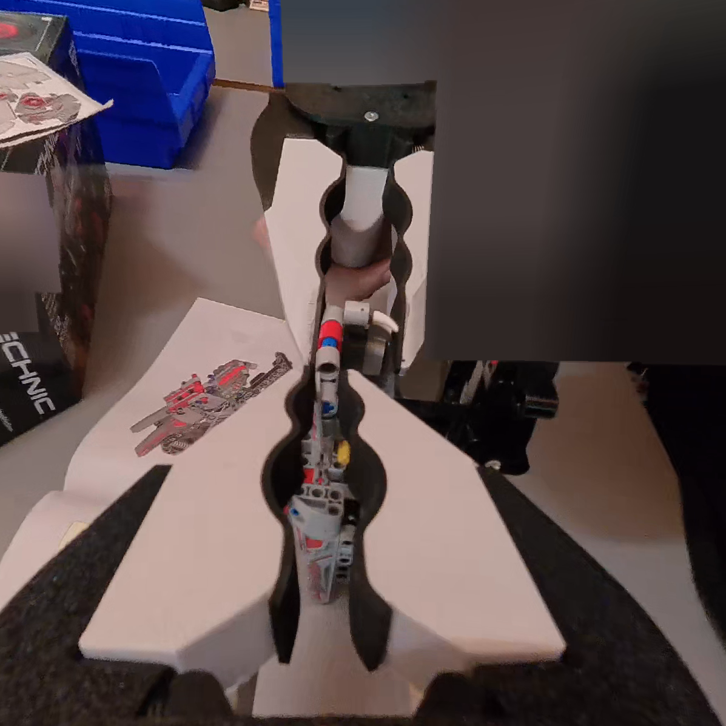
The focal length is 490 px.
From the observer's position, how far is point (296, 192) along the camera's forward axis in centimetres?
19.3

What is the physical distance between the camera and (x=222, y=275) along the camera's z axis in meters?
0.43

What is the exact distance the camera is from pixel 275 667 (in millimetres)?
224

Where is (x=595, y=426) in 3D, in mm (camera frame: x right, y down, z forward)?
(173, 53, 381)

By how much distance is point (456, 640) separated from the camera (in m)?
0.06

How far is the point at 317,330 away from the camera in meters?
0.17

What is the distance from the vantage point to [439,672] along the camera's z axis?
6.2 centimetres

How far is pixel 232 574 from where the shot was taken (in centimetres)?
6.9

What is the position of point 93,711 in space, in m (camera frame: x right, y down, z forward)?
(-0.032, 0.041, 0.050)

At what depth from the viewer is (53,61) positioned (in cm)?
34.0

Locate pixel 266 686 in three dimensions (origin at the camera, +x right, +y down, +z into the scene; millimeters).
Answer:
(-48, 161, 218)

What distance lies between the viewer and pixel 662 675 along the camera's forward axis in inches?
2.36
